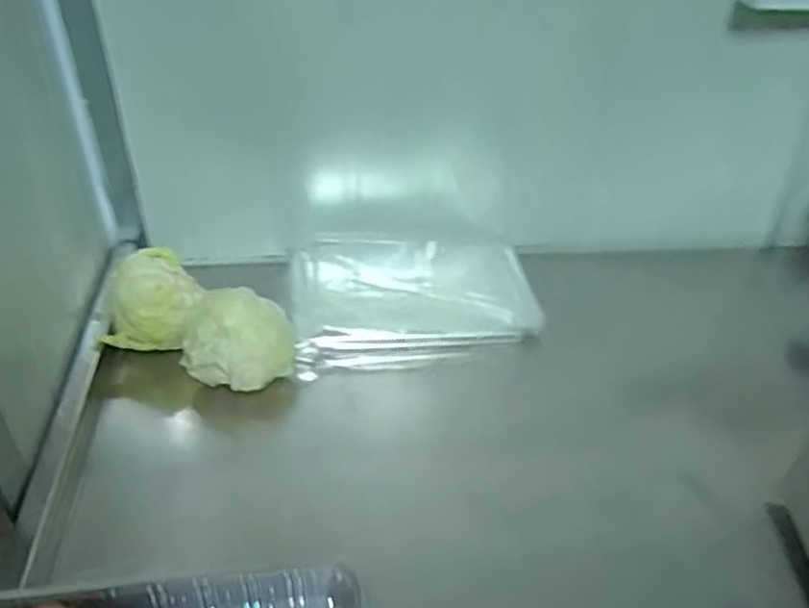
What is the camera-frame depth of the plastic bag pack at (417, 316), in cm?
83.4
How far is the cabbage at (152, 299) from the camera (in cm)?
71.4
